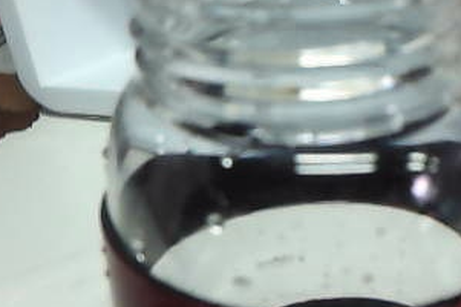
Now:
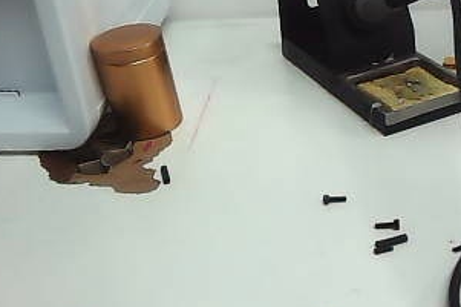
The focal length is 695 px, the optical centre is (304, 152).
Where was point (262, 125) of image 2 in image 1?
out of view
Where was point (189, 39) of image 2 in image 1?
out of view
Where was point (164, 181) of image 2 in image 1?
out of view
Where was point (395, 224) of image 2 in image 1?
out of view
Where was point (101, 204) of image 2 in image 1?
out of view
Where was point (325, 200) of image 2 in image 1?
out of view
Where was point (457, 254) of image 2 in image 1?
out of view
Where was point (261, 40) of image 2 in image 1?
out of view
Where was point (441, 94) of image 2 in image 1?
out of view
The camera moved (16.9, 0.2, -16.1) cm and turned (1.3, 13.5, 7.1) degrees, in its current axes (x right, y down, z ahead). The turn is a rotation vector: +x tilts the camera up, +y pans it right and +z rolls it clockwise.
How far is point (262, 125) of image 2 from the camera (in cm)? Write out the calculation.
Match in image 1: out of view, so can't triangulate
Depth by eye ~ 49.5 cm
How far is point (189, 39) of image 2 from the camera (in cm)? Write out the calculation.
Match in image 1: out of view, so can't triangulate
Depth by eye ~ 64.0 cm
